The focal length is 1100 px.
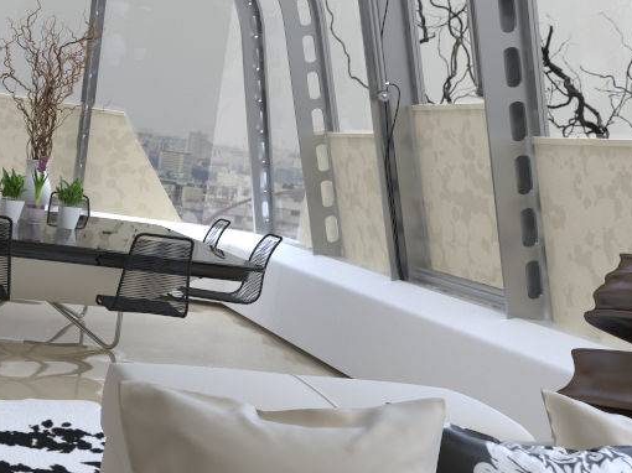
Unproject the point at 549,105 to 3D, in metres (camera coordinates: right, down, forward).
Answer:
(1.26, -0.70, 5.97)

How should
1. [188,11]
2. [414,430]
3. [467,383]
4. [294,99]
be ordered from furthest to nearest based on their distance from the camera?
[188,11]
[294,99]
[467,383]
[414,430]

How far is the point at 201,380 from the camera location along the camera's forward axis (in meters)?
2.44

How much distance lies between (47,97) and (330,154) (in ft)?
8.10

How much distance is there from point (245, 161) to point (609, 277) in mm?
7101

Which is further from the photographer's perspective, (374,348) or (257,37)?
(257,37)

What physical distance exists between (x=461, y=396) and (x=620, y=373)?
115 centimetres

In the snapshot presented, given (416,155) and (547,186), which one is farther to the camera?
(416,155)

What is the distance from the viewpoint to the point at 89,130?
1043cm

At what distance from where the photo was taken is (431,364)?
6.38 metres

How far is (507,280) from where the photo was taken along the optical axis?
6.14 meters

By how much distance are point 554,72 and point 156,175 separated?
5545 millimetres

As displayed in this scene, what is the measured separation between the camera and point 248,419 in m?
1.92

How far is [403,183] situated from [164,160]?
383cm

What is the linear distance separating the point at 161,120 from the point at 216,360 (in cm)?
364

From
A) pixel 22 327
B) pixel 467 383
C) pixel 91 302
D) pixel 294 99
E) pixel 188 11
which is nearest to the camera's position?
pixel 467 383

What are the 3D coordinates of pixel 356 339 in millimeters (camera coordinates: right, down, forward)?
(268, 693, 7404)

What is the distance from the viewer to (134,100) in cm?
1044

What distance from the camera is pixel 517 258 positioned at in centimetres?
614

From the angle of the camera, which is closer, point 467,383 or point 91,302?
point 467,383

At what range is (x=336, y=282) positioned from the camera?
786 cm

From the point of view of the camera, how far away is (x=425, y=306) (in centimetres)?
675

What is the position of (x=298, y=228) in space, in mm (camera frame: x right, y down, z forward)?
(-170, -76, 10256)
